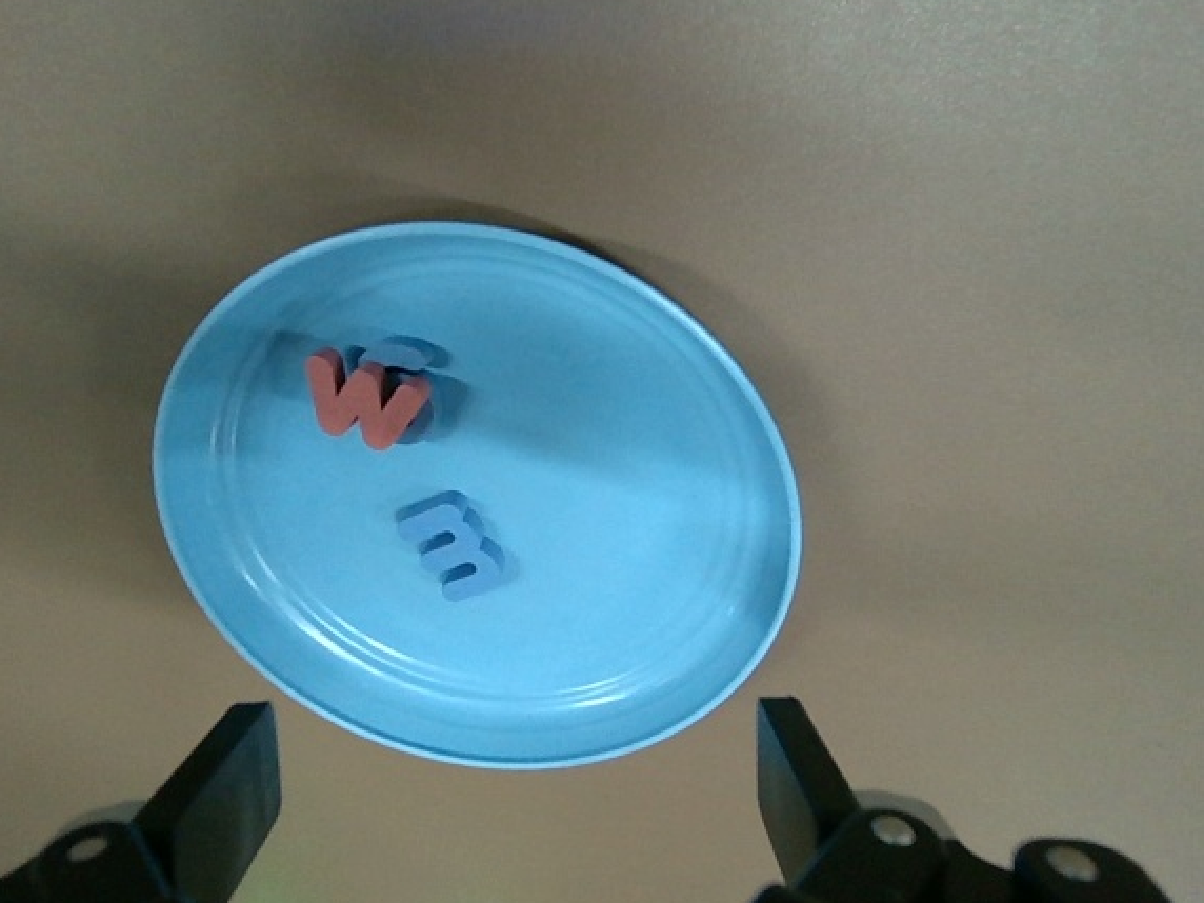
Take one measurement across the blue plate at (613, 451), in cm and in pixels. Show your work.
True span ≈ 19.2 cm
Edges: (155, 430), (799, 559)
Span in pixels = √((799 − 155)² + (559 − 430)²) = 657 px
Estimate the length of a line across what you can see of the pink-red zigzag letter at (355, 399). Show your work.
True span ≈ 3.2 cm
Edges: (310, 386), (415, 417)
Span in pixels = √((415 − 310)² + (417 − 386)²) = 109 px
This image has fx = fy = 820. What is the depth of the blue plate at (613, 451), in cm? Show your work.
Distance from the camera = focal length × true span ÷ span in pixels = 820 × 19.2 ÷ 657 = 24.0 cm
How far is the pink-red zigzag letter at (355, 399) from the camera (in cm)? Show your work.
Distance from the camera = focal length × true span ÷ span in pixels = 820 × 3.2 ÷ 109 = 24.1 cm
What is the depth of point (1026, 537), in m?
0.251
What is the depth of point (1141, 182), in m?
0.201
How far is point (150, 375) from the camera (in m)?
0.260
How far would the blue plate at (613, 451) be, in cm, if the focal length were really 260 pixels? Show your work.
Distance from the camera = focal length × true span ÷ span in pixels = 260 × 19.2 ÷ 657 = 7.6 cm
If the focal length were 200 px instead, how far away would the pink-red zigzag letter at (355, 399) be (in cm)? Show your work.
Distance from the camera = focal length × true span ÷ span in pixels = 200 × 3.2 ÷ 109 = 5.9 cm
